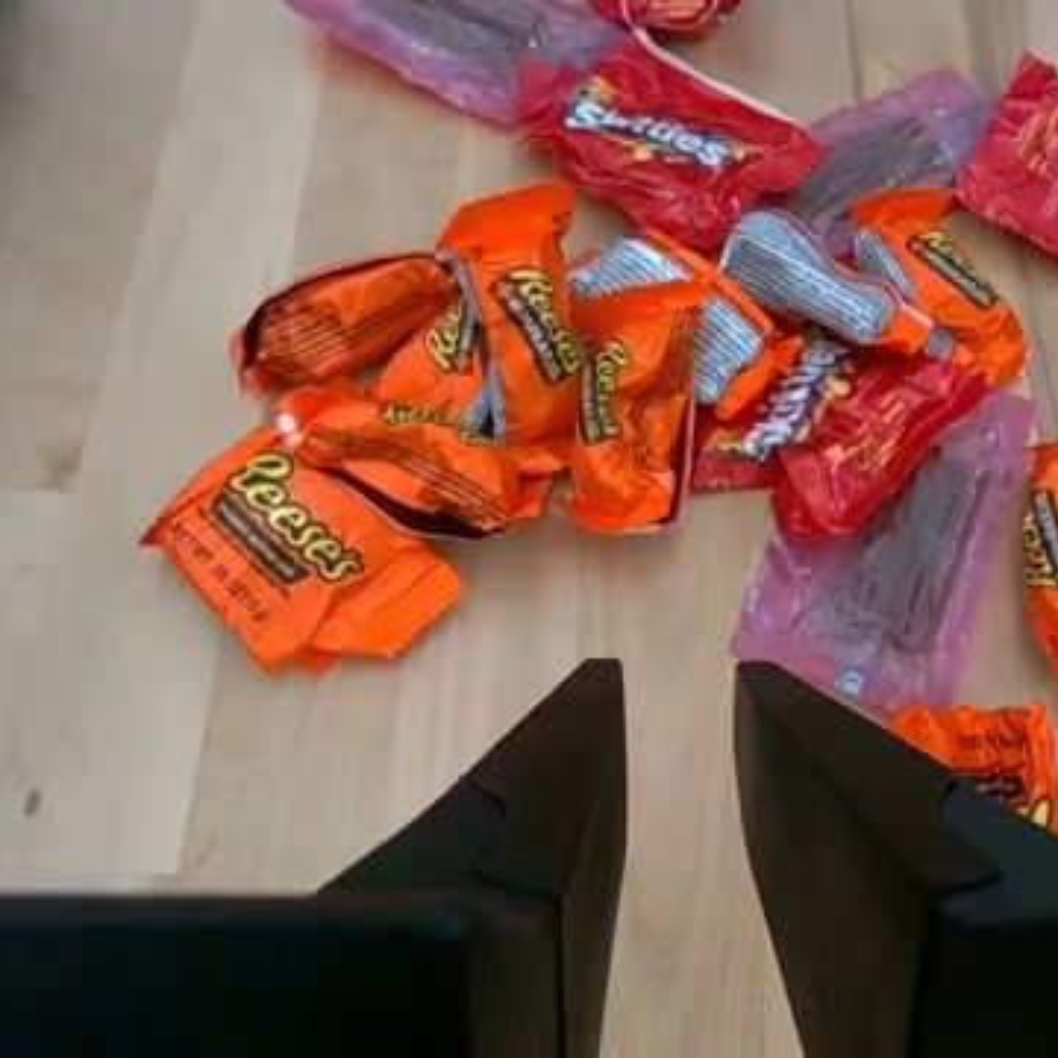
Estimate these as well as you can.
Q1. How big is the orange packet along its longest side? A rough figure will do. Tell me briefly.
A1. About 7 cm.

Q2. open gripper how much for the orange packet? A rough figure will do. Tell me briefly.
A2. Somewhere near 5 cm.

